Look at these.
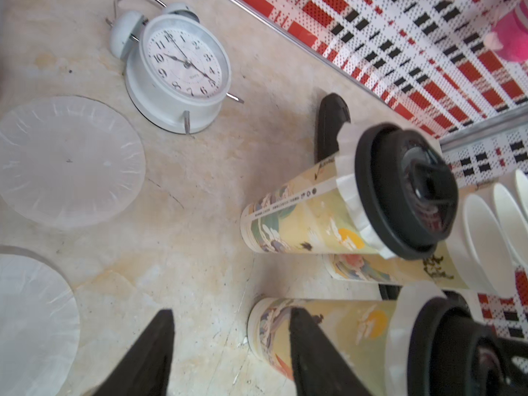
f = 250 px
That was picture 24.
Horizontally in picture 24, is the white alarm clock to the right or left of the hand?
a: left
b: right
a

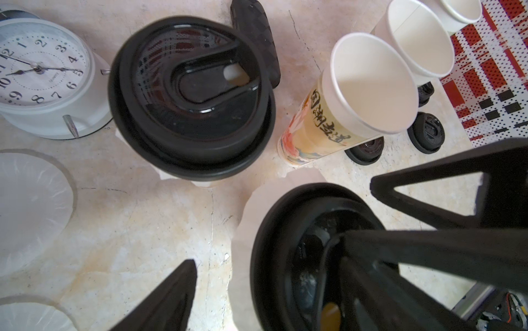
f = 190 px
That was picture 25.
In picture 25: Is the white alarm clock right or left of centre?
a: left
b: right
a

